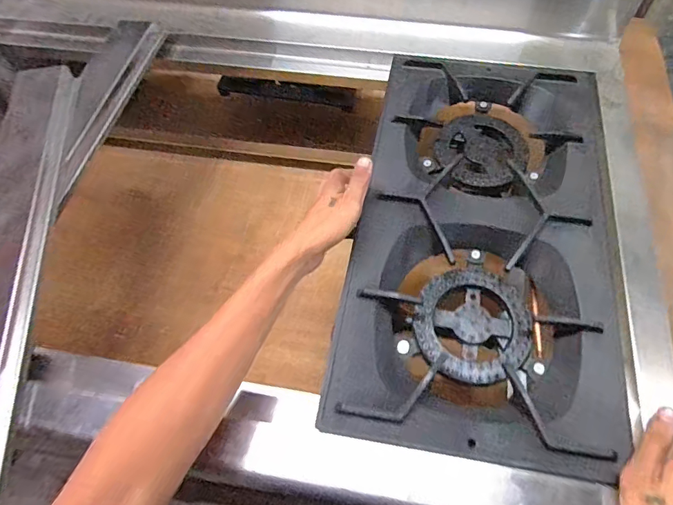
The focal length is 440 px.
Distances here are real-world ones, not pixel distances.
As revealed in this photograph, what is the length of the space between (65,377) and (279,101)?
709 mm

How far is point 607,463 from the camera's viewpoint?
383 mm

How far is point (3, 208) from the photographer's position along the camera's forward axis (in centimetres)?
54.1

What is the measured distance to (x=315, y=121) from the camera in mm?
1064

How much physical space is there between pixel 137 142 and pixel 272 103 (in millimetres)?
295

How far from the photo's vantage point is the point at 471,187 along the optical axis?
0.57m

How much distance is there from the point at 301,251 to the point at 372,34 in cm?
76.4

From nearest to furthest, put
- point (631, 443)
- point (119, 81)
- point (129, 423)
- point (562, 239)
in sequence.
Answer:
1. point (129, 423)
2. point (631, 443)
3. point (562, 239)
4. point (119, 81)

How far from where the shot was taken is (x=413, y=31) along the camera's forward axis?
1.02 meters

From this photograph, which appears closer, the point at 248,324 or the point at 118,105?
the point at 248,324

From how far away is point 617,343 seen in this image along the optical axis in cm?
42.9

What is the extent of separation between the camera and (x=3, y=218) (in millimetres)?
532

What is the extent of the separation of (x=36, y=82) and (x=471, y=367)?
67.0cm

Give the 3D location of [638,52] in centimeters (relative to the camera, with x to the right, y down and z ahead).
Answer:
(71.7, -47.6, 95.6)

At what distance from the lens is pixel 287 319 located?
0.79 m

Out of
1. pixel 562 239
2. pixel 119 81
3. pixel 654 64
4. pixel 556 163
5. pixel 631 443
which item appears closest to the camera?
pixel 631 443

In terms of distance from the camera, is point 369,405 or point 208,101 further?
point 208,101

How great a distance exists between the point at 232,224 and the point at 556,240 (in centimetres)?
59.2

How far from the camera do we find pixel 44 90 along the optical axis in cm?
62.9

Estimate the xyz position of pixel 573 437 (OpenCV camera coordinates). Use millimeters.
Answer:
(217, 167, 395)

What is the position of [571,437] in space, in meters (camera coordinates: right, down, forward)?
(0.215, 0.167, 0.395)

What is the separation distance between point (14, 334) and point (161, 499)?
27.6 cm
